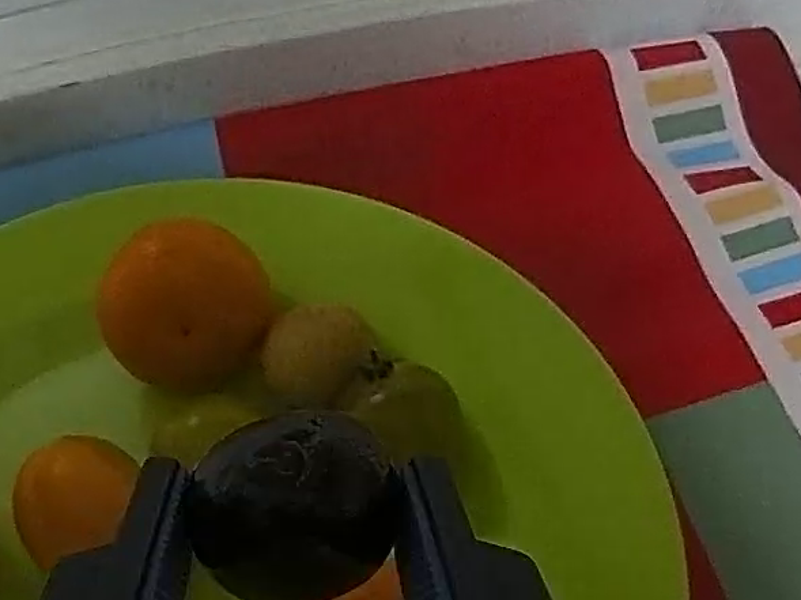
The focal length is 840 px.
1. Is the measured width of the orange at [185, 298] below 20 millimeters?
no
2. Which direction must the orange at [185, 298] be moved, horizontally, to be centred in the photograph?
right
